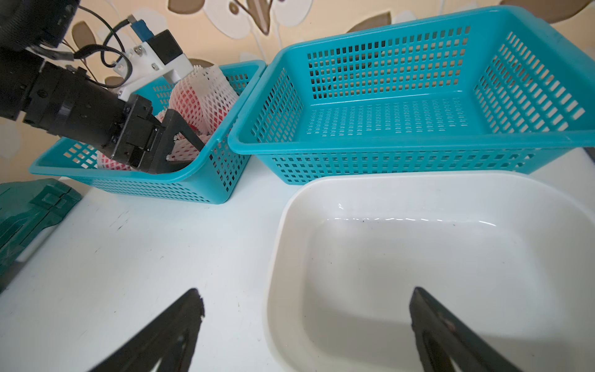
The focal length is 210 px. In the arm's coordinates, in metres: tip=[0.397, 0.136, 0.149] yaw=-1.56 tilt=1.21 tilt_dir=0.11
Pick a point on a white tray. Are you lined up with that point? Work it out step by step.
White tray: pixel (486, 238)
Going straight down, the gripper lands at: (337, 344)
Error right in the image ~ 0.161 m
Error up in the image ~ 0.080 m
Image right, in the arm's axes = (cos(yaw), sin(yaw)) = (cos(-1.56), sin(-1.56)) = (0.011, -1.000)
Image up, in the arm's axes = (-sin(yaw), cos(yaw)) = (1.000, 0.011)
Move = error right * image right + error up * image up = 0.161 * (0.011, -1.000) + 0.080 * (1.000, 0.011) = (0.082, -0.160) m
New position = tip + move = (0.397, 0.136) + (0.082, -0.160) = (0.479, -0.024) m
Length of the move = sqrt(0.082**2 + (-0.160)**2) = 0.180 m
Lined up (within 0.02 m)? 0.180 >= 0.02, so no
